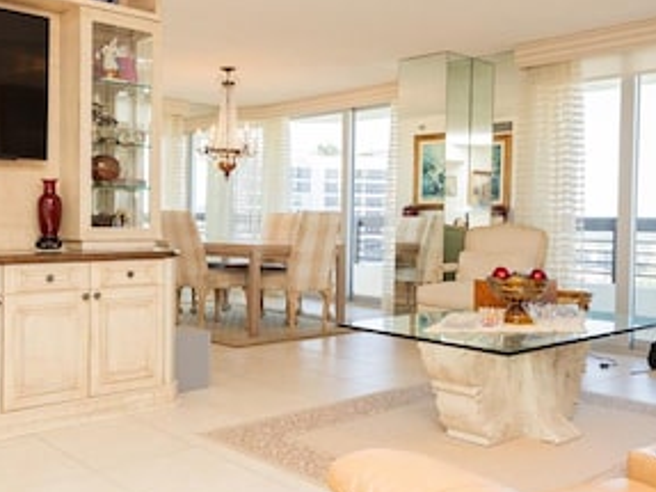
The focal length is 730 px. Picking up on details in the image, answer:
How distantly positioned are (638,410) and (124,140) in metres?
3.17

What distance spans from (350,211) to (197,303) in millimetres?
2552

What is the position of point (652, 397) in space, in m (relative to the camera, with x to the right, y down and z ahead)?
(1.86, 0.88, 4.43)

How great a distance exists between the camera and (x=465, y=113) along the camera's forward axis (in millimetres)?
6781

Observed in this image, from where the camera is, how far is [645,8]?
5.20 m

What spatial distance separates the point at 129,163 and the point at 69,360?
1162 mm

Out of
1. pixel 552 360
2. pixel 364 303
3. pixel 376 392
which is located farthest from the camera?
pixel 364 303

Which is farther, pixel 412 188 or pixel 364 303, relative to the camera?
pixel 364 303

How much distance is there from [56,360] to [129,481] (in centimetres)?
94

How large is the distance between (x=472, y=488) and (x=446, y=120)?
5.87 meters

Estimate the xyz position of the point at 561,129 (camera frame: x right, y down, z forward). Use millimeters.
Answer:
(1904, -967, 6245)

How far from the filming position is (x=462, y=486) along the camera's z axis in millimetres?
1084

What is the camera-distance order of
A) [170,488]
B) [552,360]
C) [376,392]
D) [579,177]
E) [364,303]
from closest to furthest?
[170,488] < [552,360] < [376,392] < [579,177] < [364,303]

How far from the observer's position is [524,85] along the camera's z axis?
6.49 meters

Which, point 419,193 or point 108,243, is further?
point 419,193

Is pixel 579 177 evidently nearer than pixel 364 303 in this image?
Yes

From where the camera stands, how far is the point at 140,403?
12.3 ft

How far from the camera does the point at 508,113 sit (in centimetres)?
675

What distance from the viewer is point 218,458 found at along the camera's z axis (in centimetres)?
305

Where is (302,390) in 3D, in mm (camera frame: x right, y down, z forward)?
(-163, 852, 4324)

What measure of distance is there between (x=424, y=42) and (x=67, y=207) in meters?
3.56

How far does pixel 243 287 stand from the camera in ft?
20.6

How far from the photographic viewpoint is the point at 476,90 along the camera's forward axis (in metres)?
6.83
